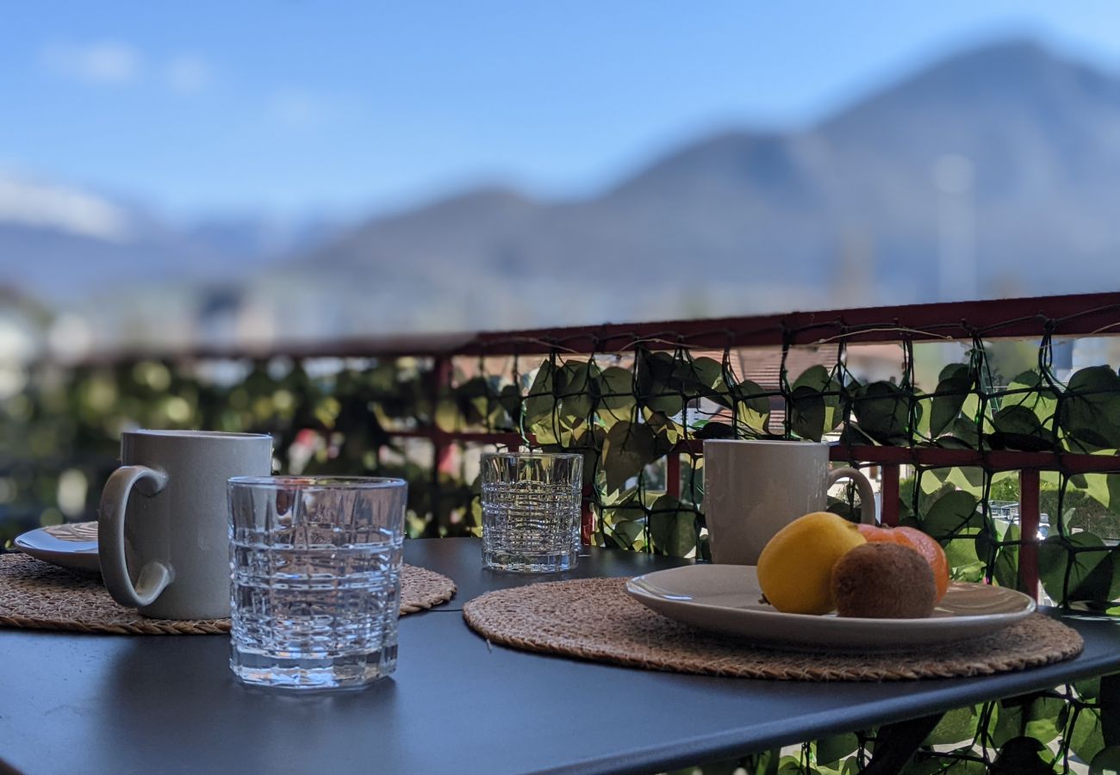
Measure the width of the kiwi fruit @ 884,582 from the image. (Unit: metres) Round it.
0.06 m

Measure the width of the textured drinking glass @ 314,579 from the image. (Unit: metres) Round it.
0.09 m

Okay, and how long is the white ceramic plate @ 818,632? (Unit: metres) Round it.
0.22 m

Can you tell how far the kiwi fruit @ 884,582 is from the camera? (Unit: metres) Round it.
0.89 m

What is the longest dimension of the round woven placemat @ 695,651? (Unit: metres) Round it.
0.35 m

